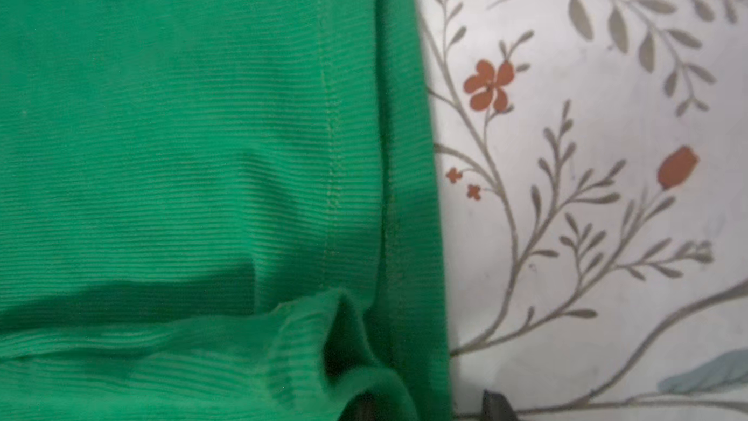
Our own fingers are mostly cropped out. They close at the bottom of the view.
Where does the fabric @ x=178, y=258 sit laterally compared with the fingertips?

About 2.9 in left, I think.

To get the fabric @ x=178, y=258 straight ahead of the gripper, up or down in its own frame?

It's up.

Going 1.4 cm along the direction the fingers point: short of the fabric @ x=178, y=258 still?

yes

